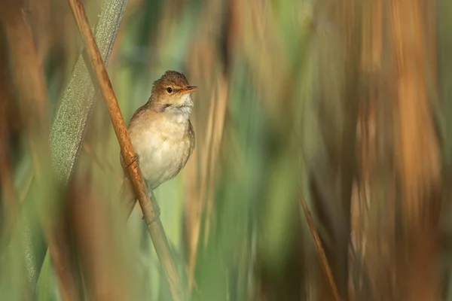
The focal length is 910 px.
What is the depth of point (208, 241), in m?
0.40
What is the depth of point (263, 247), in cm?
40.6
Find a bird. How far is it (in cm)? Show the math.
Position in the image: (161, 133)
Endpoints: (129, 211), (179, 73)
Size in pixels = sqrt((179 - 129)^2 + (211 - 73)^2) = 147 px
True size ≈ 10.0 cm
Distance = focal length * true size / size in pixels = 910 * 10.0 / 147 = 61.9 cm
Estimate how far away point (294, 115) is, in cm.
41.1
